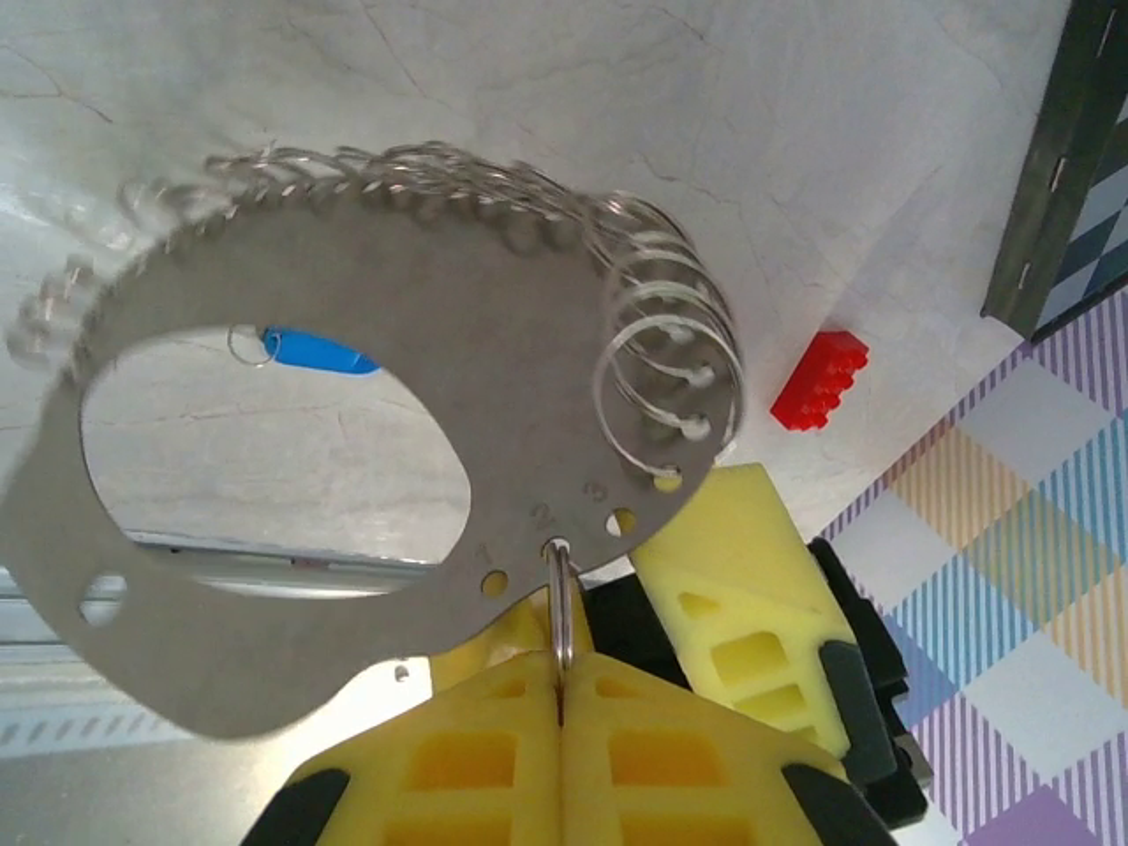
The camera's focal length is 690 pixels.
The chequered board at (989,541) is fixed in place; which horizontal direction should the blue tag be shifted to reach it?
right

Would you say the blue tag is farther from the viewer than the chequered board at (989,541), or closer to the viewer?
closer

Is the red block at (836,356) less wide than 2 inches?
Yes.

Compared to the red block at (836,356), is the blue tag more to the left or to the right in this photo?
left

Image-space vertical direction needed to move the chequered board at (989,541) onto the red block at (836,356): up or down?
up

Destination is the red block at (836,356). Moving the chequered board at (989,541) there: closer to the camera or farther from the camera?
closer

